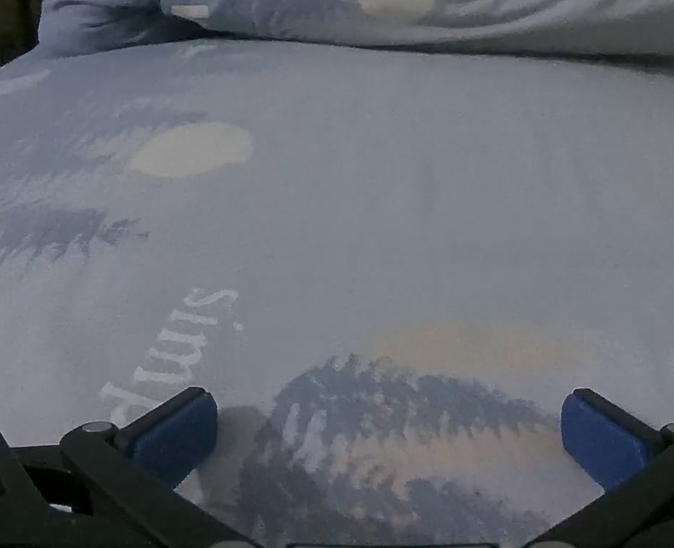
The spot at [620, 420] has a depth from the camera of 4 inches.
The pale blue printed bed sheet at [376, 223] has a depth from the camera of 9 inches.
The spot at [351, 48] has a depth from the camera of 22 inches.
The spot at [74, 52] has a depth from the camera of 27 inches.
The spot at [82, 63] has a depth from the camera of 24 inches.
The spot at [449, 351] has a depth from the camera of 7 inches.
